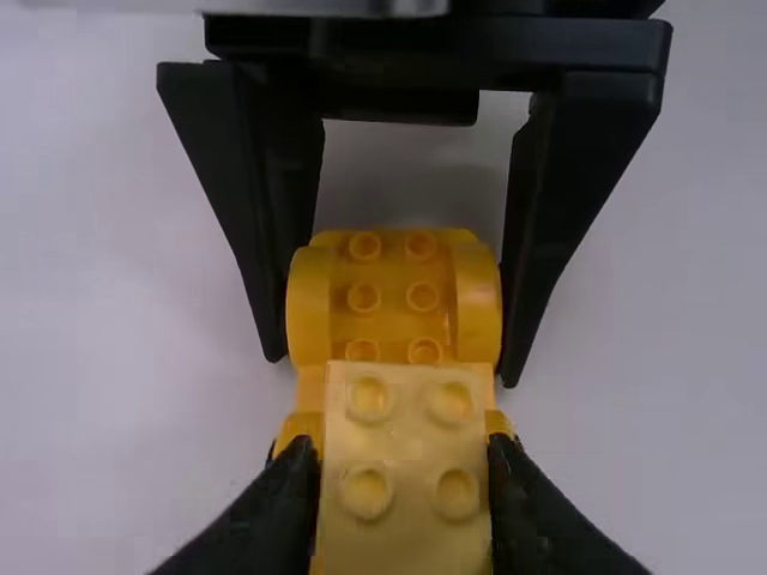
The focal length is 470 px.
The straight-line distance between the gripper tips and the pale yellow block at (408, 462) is 0.8 cm.
